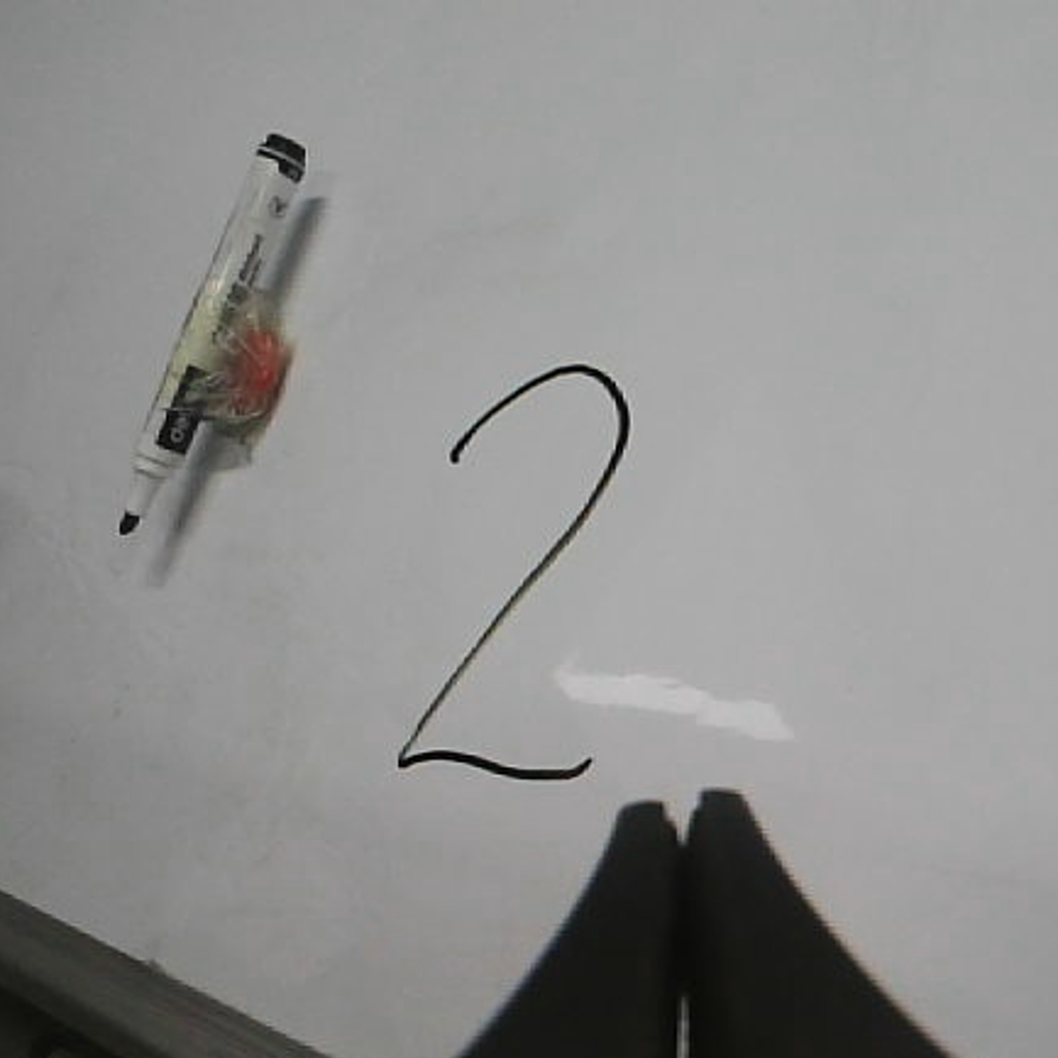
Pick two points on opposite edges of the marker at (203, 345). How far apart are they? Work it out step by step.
True span ≈ 14.1 cm
Edges: (124, 534), (290, 140)
Span in pixels = sqrt((290 - 124)^2 + (534 - 140)^2) = 428 px
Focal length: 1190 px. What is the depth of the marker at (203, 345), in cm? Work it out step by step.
Depth = focal length * true span / span in pixels = 1190 * 14.1 / 428 = 39.2 cm
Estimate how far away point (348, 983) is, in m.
0.325
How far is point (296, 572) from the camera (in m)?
0.376
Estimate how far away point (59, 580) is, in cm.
45.0
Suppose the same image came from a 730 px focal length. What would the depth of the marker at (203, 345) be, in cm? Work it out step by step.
Depth = focal length * true span / span in pixels = 730 * 14.1 / 428 = 24.0 cm
